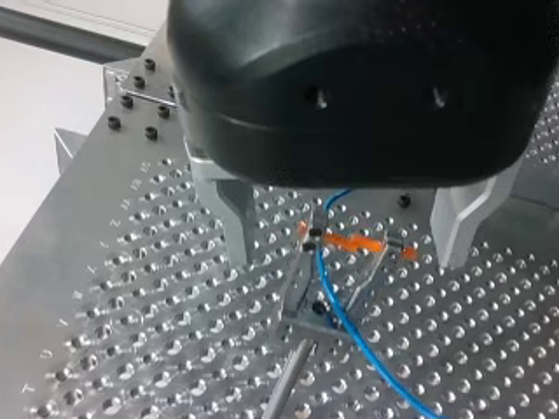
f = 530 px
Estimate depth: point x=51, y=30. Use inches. 21.9
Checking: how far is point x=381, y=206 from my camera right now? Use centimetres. 42.8
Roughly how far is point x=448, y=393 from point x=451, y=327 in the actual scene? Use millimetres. 50
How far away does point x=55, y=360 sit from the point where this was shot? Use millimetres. 291
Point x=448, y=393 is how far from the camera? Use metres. 0.321
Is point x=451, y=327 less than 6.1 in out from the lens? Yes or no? no
